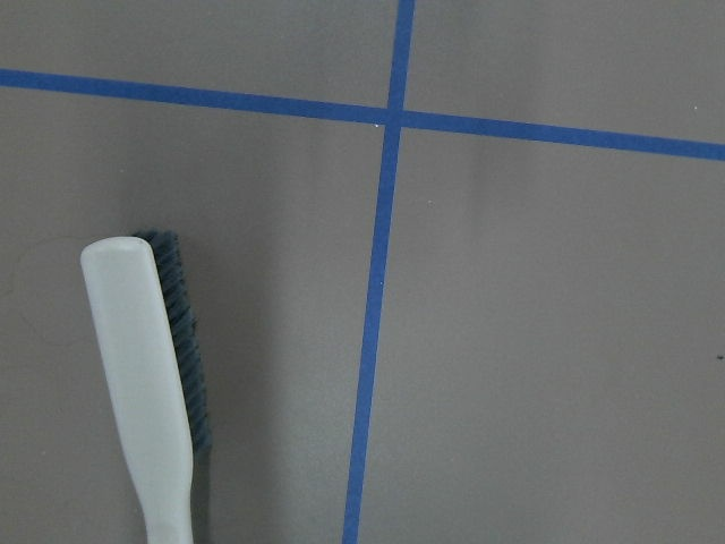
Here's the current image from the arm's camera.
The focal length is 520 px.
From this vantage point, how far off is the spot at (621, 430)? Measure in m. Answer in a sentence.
The spot at (621, 430) is at a depth of 0.346 m.
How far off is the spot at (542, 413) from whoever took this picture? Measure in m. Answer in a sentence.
The spot at (542, 413) sits 0.343 m from the camera.
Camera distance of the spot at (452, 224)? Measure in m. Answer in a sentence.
The range from the camera to the spot at (452, 224) is 0.329 m.
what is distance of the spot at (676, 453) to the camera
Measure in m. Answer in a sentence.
The picture puts the spot at (676, 453) at a depth of 0.348 m.
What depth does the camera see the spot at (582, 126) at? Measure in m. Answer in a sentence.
The distance from the camera to the spot at (582, 126) comes out to 0.324 m.
